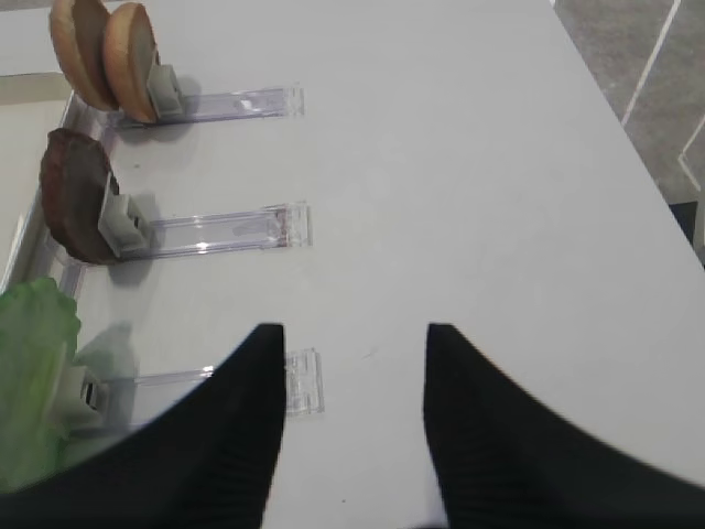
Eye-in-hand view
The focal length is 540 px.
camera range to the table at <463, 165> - 436 millimeters
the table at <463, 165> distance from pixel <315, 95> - 154 millimeters
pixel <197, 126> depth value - 461 millimeters
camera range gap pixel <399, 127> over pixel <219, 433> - 391 millimeters
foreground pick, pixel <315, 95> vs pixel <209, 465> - pixel <209, 465>
